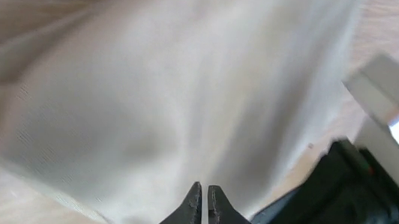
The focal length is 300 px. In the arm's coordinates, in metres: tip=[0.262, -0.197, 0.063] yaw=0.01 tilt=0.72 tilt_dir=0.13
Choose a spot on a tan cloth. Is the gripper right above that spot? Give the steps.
Tan cloth: at (160, 84)
Where the gripper would land: (146, 133)
Error right in the image ≈ 0.014 m
Error up in the image ≈ 0.028 m
Image right, in the arm's axes = (cos(yaw), sin(yaw)) = (cos(0.01), sin(0.01)) = (1.000, 0.010)
Image up, in the arm's axes = (-sin(yaw), cos(yaw)) = (-0.010, 1.000)
Move = error right × image right + error up × image up = 0.014 × (1.000, 0.010) + 0.028 × (-0.010, 1.000) = (0.014, 0.028) m
Target = tip + move = (0.262, -0.197) + (0.014, 0.028) = (0.276, -0.169) m
Distance to move = √(0.014² + 0.028²) = 0.031 m
Lined up (within 0.02 m)? 0.031 ≥ 0.02, so no
